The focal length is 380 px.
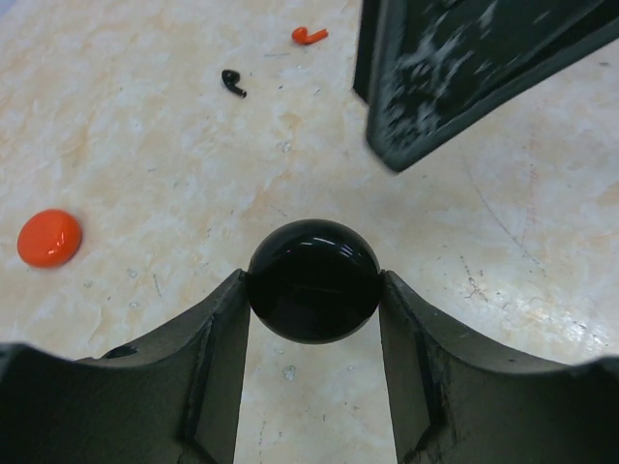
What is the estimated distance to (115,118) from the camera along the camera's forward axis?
355 millimetres

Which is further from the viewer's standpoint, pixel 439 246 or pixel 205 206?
pixel 205 206

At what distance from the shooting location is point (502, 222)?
0.249 metres

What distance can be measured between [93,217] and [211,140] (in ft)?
0.389

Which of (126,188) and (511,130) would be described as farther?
(126,188)

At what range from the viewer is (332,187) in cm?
28.3

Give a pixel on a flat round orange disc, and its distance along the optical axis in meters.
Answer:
(49,238), 0.294 meters

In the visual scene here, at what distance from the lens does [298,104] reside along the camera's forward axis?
1.043ft

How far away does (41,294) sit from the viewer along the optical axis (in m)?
0.298

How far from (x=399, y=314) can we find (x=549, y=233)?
0.178 meters

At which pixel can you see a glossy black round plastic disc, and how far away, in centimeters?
[312,266], 12.6 centimeters

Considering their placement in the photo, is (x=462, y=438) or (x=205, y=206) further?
(x=205, y=206)

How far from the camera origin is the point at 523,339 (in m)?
0.222

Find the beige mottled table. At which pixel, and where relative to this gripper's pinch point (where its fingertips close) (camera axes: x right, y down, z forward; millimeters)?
(145, 135), offset (-153, -107, 190)

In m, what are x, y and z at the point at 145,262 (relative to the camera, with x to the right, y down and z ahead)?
(-0.130, 0.023, 0.291)

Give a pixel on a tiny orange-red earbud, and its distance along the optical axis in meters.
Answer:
[308,39], 0.336 meters

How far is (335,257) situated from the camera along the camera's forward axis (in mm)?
126

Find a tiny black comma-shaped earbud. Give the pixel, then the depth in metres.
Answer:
[232, 82], 0.336 metres

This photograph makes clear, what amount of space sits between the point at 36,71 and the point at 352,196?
38.4 cm

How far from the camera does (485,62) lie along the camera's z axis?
0.075m

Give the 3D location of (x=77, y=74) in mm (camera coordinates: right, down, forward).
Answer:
(-247, -164, 389)

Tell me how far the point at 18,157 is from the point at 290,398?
34.8 centimetres
